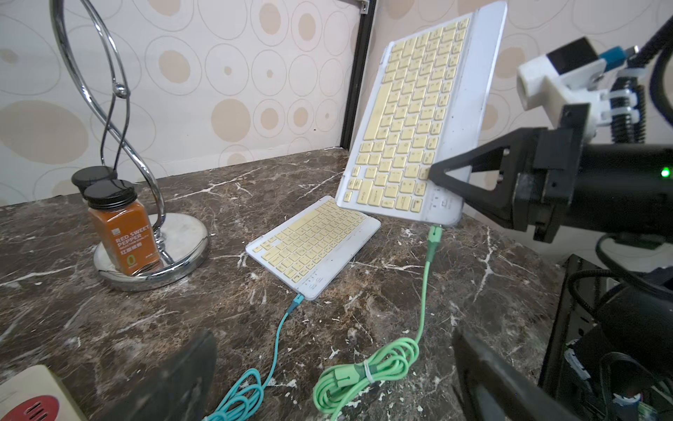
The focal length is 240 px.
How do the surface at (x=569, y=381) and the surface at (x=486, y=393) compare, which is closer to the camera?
The surface at (x=486, y=393) is closer.
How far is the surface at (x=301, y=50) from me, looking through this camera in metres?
0.671 m.
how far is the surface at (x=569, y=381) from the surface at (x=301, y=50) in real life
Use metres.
roughly 0.825 m
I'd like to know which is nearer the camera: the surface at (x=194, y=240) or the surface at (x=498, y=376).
Going with the surface at (x=498, y=376).
